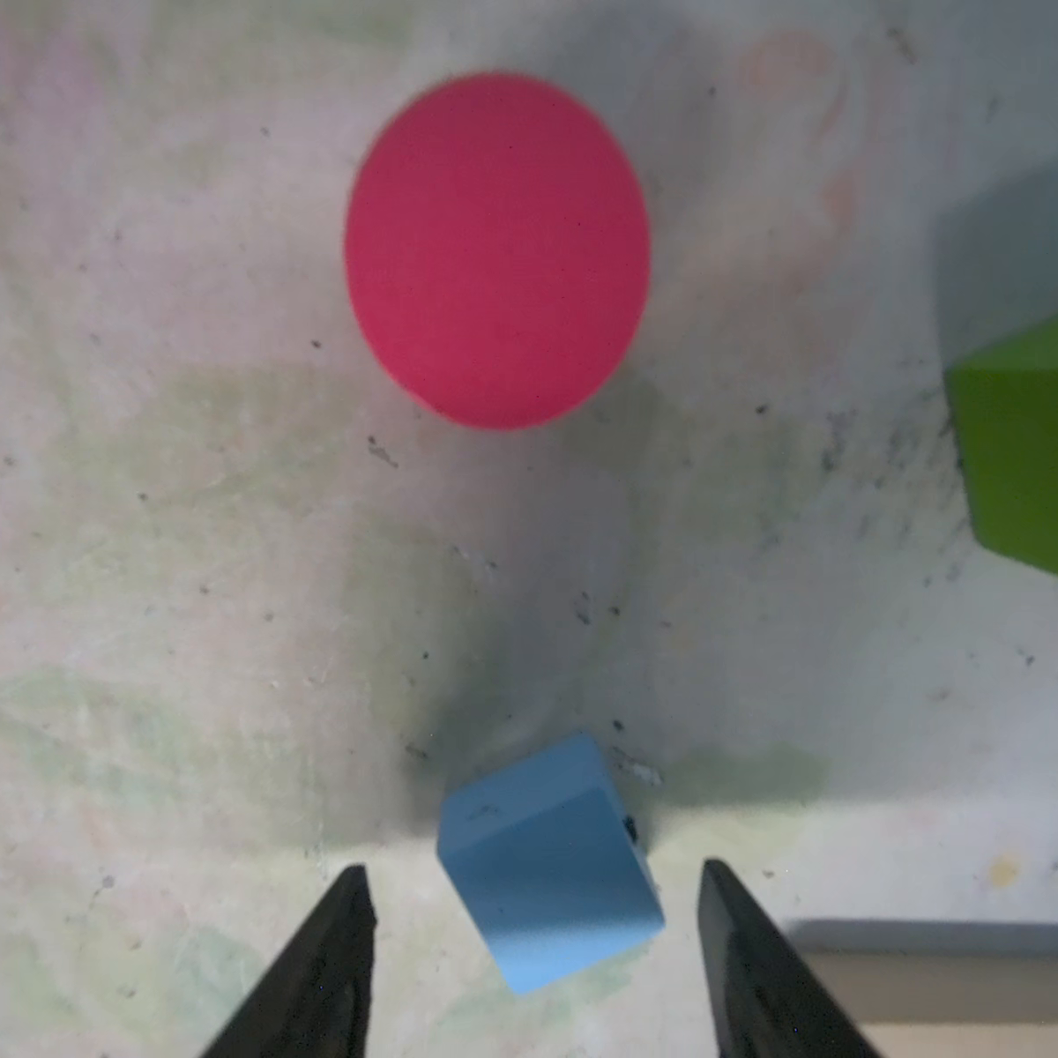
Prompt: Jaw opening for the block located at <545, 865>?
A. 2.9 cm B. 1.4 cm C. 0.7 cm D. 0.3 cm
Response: A.

